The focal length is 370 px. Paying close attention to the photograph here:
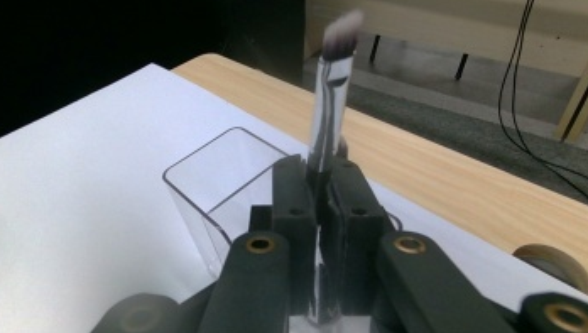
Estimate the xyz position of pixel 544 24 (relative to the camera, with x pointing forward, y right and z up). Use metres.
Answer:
(1.096, 0.737, 0.418)

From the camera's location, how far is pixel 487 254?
0.876ft

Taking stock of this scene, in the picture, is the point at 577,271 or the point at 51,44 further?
the point at 51,44

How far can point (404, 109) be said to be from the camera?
1515 mm

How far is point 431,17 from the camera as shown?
1288mm

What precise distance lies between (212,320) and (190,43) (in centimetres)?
102.0

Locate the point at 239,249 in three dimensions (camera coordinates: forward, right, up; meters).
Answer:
(0.069, -0.010, -0.016)

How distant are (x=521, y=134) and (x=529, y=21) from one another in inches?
15.93

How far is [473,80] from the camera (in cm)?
160.4

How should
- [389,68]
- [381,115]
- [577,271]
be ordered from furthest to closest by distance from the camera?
[389,68], [381,115], [577,271]

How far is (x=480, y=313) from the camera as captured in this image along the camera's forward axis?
0.053 metres

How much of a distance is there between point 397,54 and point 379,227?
192.0 centimetres

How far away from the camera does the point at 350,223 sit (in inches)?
2.97

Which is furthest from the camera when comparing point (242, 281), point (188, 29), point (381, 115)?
point (381, 115)

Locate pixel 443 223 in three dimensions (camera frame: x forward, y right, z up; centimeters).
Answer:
(28.9, 11.6, -4.5)

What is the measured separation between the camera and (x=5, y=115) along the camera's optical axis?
2.280 feet

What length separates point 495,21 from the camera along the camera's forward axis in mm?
1169

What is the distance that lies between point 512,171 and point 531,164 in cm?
7.1

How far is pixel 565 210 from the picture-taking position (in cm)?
31.4

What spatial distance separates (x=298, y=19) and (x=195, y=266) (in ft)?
3.789

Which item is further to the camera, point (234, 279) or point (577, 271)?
point (577, 271)

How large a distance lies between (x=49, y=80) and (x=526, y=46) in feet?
4.310

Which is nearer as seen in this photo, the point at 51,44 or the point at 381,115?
the point at 51,44
